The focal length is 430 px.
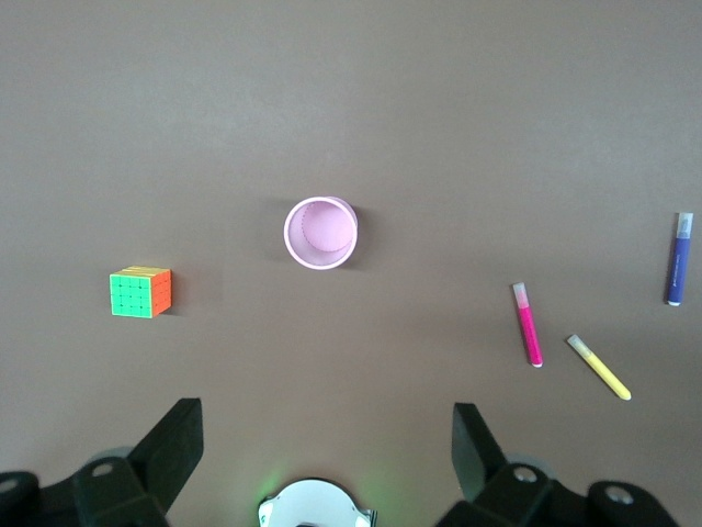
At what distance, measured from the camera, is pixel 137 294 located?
0.594 metres

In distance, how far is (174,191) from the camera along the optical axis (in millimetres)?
619

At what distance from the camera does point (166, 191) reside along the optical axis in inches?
24.42

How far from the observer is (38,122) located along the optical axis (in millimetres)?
610

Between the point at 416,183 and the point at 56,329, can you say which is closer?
the point at 416,183

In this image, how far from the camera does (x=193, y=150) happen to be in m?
0.606

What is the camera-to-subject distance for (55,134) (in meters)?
0.612

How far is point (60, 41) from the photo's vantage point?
58.5cm

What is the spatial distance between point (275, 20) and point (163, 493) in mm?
594

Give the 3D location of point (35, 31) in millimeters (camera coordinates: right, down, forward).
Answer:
(-439, -327, 584)

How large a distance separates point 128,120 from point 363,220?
0.364 meters

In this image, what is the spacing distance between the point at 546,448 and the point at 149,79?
80.9 cm

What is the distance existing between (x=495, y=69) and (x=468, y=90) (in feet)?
0.138

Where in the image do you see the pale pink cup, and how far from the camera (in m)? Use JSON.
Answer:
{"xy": [320, 232], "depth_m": 0.610}

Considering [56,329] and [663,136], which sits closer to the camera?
[663,136]

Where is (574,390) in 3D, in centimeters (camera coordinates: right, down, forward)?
(33.7, 18.7, 64.6)

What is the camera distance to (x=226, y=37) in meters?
0.572
